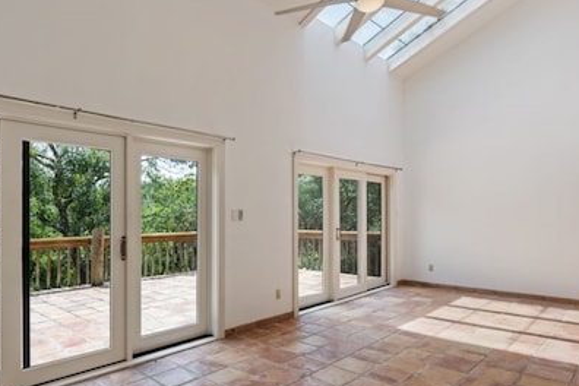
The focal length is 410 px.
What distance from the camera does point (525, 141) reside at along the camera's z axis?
21.3 feet

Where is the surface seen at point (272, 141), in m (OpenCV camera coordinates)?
(-0.22, -0.59, 4.86)

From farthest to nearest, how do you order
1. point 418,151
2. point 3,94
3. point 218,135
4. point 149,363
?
point 418,151
point 218,135
point 149,363
point 3,94

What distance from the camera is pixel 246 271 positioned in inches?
176

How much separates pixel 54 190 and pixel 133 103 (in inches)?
38.4

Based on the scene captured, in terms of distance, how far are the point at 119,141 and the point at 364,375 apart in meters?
2.78

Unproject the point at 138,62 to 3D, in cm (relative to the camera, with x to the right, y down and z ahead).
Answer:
(-131, -112, 350)

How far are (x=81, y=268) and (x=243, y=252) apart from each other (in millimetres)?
1739

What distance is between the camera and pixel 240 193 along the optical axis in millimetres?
4419

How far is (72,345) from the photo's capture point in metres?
3.11

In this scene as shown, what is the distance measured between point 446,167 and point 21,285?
634 centimetres

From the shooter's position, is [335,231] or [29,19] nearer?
[29,19]

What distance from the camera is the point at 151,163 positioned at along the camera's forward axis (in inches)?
146

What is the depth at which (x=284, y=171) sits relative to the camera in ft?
16.4

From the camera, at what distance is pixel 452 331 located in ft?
15.1

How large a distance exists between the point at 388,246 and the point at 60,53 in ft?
18.7

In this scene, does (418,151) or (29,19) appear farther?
(418,151)

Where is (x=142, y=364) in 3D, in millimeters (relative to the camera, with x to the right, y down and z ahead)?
(-1257, 1467, 3343)

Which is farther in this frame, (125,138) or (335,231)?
(335,231)

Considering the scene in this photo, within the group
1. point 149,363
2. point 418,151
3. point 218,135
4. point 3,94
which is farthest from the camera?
point 418,151

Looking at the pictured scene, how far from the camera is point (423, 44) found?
270 inches

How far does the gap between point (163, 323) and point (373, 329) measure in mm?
2277

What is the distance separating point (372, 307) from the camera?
5.60 m
